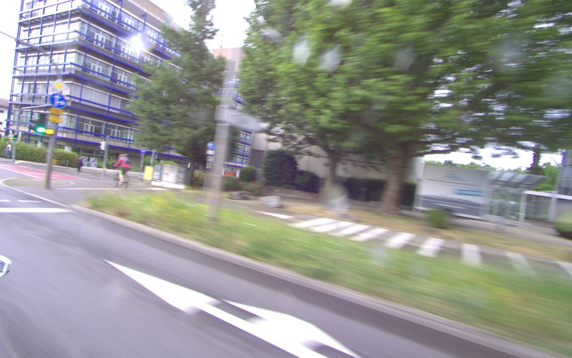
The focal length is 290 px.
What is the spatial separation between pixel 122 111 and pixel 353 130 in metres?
40.6

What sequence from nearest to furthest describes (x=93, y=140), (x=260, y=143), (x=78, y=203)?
(x=78, y=203) → (x=260, y=143) → (x=93, y=140)

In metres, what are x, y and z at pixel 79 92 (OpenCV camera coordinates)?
(-26.53, -11.57, 37.57)

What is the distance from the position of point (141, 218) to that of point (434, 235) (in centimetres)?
912

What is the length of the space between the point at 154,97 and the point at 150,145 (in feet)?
11.5

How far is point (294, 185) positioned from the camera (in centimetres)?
2390

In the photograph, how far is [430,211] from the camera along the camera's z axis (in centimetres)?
1134

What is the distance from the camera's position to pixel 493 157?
14212mm

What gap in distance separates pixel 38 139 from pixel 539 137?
53440 millimetres

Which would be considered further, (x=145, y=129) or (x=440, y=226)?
(x=145, y=129)

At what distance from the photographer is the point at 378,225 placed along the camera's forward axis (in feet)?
37.2

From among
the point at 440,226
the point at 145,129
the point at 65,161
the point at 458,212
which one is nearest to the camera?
the point at 440,226

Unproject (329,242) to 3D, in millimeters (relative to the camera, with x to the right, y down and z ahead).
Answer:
(931, 1180, 6563)

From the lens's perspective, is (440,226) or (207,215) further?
(440,226)

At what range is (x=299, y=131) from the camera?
1439cm

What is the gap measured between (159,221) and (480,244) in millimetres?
9772

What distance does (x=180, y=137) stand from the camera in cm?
1688

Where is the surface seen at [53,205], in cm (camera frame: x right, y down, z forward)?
(-716, 54, 899)

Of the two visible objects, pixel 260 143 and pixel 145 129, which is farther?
pixel 260 143

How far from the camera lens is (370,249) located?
20.9ft

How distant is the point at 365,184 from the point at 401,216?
6.69 metres

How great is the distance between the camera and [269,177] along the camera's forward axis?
21.5 metres

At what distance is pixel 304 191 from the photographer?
21.9m
